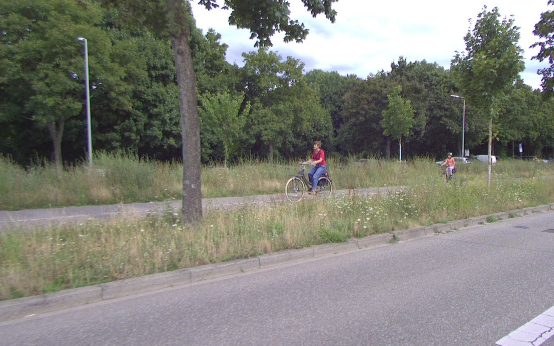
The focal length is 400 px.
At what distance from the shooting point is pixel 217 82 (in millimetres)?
28908

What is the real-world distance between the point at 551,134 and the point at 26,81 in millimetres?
75390

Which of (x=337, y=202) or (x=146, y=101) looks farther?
(x=146, y=101)

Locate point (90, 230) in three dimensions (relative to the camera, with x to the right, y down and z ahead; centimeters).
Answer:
(-277, 82, 625)

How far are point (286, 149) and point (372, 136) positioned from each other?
37.3ft

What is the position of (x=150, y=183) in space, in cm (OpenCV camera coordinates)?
(-367, 28, 1203)

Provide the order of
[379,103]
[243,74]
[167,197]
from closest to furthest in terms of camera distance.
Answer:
[167,197], [243,74], [379,103]

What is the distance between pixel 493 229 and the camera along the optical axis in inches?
324

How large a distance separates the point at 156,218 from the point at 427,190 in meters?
6.06

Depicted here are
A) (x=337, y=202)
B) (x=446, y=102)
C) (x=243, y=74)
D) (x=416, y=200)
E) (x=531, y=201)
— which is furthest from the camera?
(x=446, y=102)

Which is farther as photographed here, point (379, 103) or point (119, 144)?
point (379, 103)

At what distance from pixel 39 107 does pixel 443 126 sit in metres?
45.3

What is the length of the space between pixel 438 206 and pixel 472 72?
19.7 feet

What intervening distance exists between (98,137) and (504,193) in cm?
2296

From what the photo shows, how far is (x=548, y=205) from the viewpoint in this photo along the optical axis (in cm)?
1179

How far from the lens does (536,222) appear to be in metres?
9.48

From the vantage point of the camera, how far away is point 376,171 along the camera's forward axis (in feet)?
57.0

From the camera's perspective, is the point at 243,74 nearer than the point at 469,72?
No

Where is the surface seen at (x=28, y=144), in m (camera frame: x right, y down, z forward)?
(-16.17, -1.83, 27.50)

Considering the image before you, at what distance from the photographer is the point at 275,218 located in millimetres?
7257

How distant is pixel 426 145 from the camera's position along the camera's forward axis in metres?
56.1

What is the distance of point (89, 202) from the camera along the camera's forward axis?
10510mm

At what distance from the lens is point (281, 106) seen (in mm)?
29094
